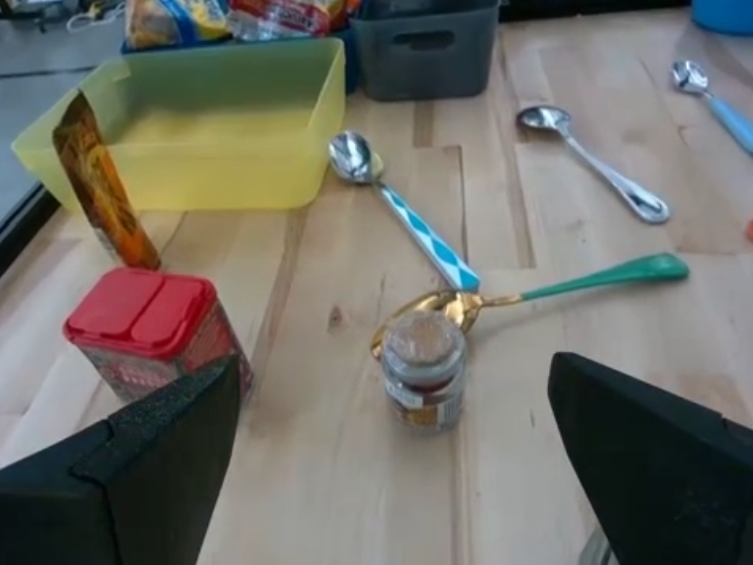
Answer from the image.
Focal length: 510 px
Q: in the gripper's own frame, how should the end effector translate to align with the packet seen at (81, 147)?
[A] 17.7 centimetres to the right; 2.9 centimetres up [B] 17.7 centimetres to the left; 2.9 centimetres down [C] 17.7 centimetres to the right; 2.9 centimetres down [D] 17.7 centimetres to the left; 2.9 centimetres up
D
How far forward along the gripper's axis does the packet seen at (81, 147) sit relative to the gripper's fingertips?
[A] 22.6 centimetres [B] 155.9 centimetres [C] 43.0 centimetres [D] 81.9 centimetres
A
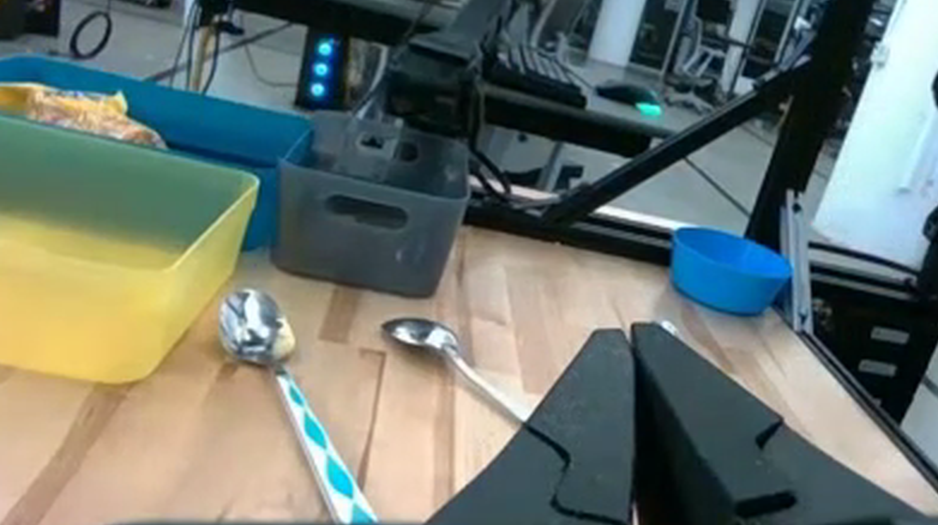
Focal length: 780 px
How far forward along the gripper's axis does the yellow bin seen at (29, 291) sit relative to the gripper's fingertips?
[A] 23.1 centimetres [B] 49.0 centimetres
A
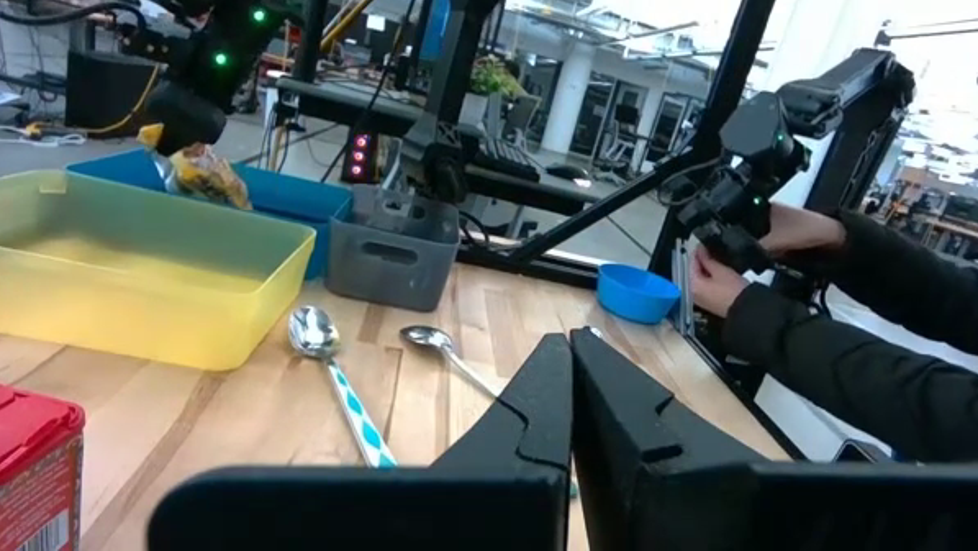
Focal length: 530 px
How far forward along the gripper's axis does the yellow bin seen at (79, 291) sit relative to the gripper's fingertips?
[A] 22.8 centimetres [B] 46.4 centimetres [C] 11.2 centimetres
A
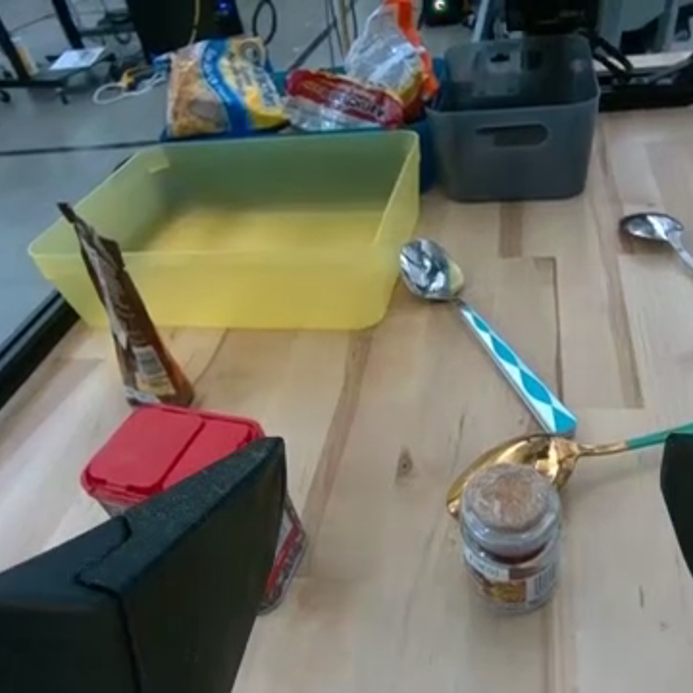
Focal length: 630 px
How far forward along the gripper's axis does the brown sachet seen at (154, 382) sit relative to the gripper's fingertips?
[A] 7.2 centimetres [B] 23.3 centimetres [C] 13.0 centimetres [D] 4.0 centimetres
B
